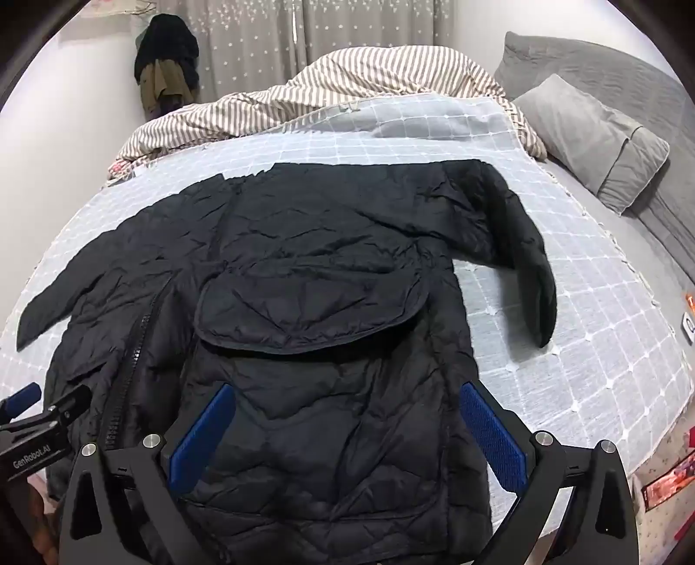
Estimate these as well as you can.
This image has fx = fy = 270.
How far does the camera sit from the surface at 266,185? 43.4cm.
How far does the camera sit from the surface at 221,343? 18.7cm.
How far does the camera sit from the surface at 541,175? 52.6cm.
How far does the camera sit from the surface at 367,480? 13.3cm.
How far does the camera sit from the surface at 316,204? 37.5cm.
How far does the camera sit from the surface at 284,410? 16.4cm.
